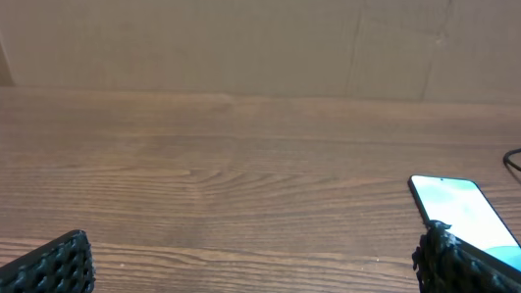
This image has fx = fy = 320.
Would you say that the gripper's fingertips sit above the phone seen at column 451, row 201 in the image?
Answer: no
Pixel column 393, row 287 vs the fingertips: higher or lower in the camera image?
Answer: lower
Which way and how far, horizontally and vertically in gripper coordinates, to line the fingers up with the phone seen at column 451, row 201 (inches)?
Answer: right: 8.9 inches; down: 5.8 inches
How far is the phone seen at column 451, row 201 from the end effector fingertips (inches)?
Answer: 13.5 inches
